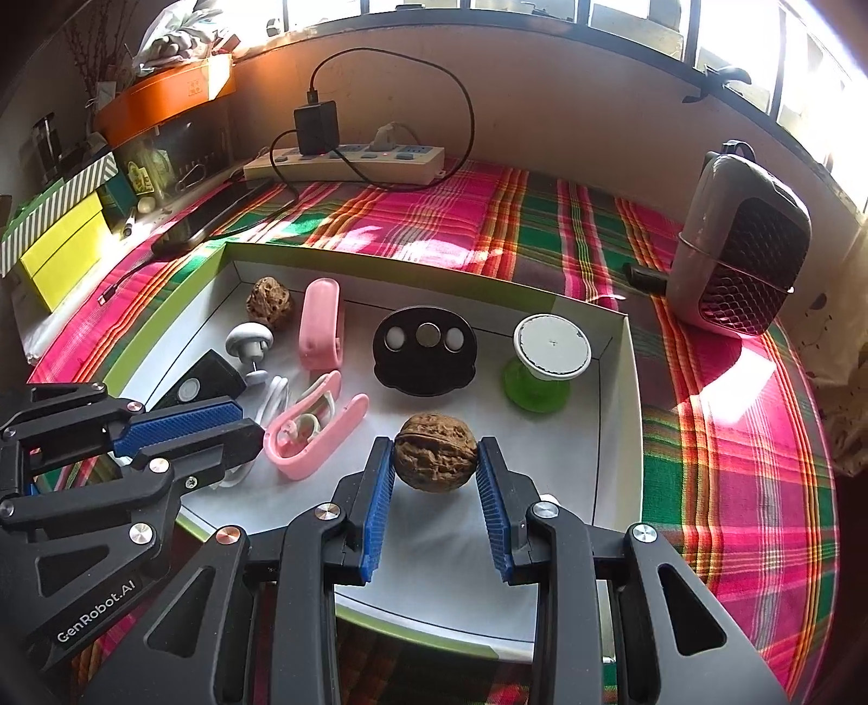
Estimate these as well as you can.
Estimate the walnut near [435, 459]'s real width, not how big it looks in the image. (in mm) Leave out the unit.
29

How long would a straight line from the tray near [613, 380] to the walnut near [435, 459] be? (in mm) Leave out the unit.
94

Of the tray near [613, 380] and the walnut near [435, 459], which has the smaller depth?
walnut

